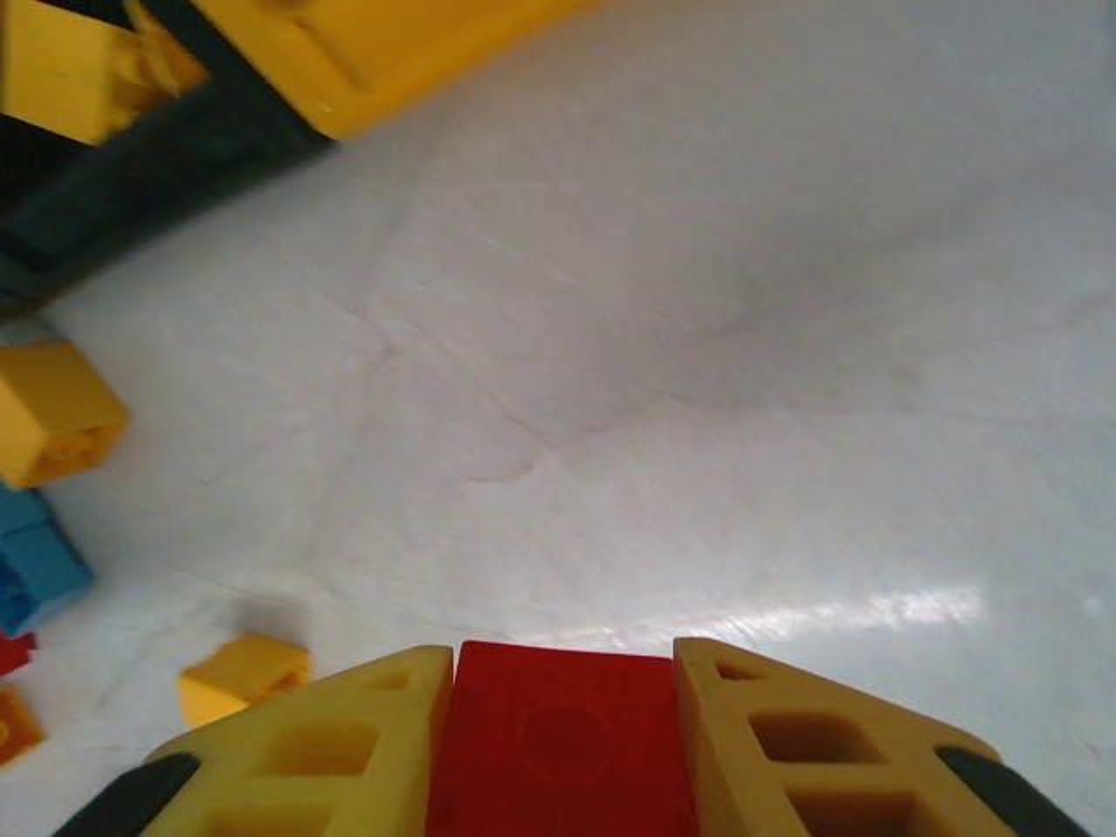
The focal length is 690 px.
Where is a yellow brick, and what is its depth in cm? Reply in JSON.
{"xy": [63, 419], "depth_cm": 23.2}
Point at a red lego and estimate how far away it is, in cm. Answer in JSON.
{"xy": [560, 740], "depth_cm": 7.0}
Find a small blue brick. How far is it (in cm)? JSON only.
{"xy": [44, 574], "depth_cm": 26.4}
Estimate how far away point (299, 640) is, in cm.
24.8
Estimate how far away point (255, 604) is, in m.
0.25
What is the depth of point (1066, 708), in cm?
16.5
